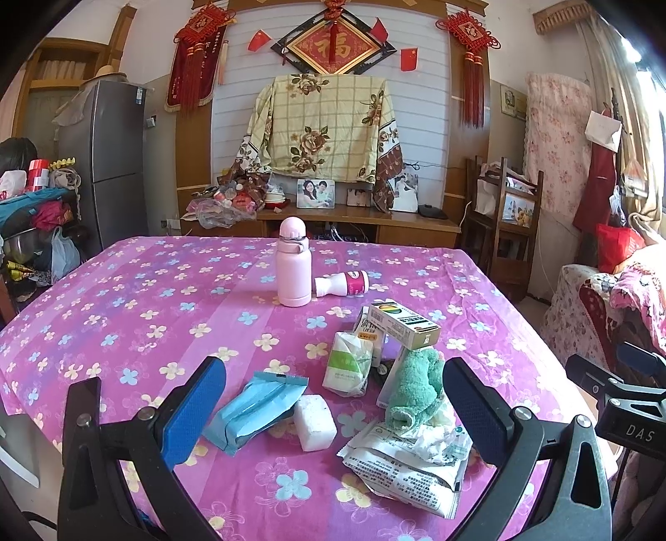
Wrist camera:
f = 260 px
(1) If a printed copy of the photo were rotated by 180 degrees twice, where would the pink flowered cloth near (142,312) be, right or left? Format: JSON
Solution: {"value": "left"}
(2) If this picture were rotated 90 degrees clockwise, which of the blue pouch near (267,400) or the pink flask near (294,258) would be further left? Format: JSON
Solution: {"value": "the blue pouch"}
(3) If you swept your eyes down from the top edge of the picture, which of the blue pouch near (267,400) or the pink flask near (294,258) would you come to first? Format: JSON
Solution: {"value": "the pink flask"}
